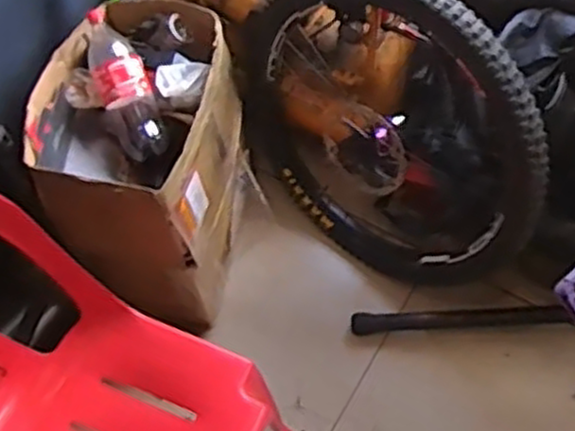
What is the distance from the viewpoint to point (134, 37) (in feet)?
4.89

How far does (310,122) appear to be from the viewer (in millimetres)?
1621

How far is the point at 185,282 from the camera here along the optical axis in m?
1.43

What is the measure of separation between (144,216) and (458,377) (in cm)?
72.1

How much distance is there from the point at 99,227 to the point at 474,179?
745mm

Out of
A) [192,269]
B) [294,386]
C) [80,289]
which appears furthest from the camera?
[294,386]

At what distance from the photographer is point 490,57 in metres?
1.19

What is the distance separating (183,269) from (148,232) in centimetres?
11.2

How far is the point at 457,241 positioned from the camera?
159.4cm

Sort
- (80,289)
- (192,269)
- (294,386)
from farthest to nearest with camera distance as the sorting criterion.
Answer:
(294,386), (192,269), (80,289)

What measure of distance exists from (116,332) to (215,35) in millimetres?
586

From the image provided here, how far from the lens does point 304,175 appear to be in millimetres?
1700

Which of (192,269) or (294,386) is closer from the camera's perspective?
(192,269)

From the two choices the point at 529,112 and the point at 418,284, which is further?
the point at 418,284

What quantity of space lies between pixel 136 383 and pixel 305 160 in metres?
0.71

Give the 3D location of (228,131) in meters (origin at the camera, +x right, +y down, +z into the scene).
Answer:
(-0.118, -0.167, 1.498)

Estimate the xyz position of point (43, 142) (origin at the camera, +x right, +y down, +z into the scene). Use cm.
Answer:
(-43.8, -13.1, 134.6)

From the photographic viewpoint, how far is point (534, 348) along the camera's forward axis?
1582 millimetres

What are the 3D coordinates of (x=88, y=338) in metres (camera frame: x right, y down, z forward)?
(-0.305, 0.189, 1.157)

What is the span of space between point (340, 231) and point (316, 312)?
0.633ft

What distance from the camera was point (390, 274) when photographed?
1.68 meters

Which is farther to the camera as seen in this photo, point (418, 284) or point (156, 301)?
point (418, 284)

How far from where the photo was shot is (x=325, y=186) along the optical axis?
1.69 m
